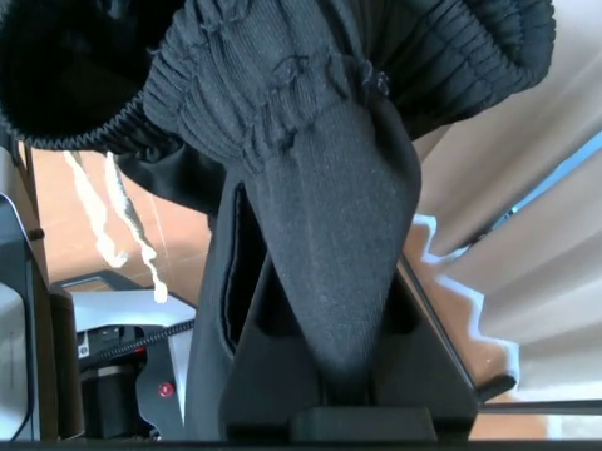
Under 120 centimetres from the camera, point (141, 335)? Yes.
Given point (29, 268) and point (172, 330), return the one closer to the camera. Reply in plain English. Point (29, 268).
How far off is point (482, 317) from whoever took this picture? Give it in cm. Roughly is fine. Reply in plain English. It's about 120 centimetres away.
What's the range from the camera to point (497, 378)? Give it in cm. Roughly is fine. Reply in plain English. Looks like 115 centimetres.
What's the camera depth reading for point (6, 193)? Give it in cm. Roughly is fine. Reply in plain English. Estimated at 34 centimetres.
